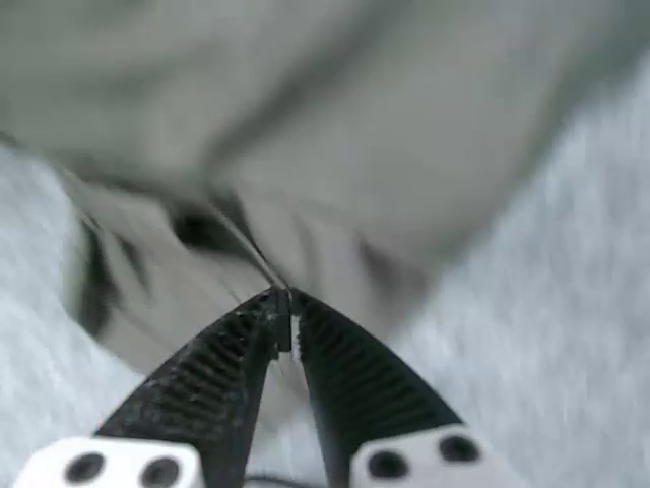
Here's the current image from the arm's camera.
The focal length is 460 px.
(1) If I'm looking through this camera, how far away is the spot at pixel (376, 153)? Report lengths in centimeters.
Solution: Around 15.6 cm.
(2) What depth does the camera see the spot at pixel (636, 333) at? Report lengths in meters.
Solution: It's roughly 0.185 m from the lens.
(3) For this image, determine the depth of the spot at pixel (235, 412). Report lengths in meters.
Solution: 0.089 m.
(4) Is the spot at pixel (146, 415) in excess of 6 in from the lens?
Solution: No
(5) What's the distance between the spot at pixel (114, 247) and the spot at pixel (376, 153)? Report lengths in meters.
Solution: ~0.099 m
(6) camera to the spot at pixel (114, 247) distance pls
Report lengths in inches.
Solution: It's 6.5 in away.
